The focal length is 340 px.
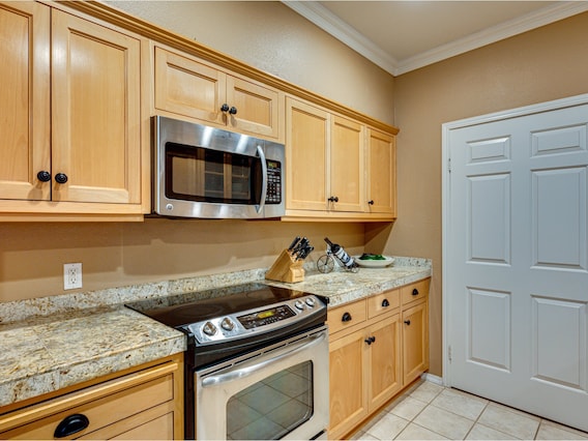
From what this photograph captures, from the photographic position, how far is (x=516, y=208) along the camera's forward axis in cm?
250

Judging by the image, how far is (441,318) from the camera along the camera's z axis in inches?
113

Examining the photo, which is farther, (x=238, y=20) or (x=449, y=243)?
(x=449, y=243)

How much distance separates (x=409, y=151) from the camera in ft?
10.1

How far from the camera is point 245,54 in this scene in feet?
6.69

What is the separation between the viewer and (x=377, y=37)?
108 inches

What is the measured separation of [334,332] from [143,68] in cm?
159

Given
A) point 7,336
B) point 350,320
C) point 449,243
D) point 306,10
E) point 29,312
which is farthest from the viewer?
point 449,243

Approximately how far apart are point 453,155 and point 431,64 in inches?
33.1

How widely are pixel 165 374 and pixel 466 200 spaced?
2.49 meters

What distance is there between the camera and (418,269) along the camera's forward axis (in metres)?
2.88

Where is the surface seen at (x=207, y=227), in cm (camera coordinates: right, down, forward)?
(-51, 4, 199)

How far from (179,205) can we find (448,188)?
2217 mm

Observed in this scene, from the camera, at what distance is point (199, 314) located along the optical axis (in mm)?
1410

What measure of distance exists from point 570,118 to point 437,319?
1729 millimetres

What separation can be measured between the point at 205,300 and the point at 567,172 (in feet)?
8.00

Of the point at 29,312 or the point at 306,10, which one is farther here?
the point at 306,10

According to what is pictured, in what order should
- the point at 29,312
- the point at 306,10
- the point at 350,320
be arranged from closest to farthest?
the point at 29,312 → the point at 350,320 → the point at 306,10

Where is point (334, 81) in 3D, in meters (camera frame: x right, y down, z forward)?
(0.32, -1.08, 2.65)

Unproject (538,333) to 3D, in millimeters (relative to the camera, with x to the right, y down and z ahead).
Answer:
(1697, 788, 2421)

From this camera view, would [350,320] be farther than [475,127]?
No

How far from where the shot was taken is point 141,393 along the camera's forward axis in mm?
1086

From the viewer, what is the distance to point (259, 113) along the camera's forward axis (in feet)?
6.28
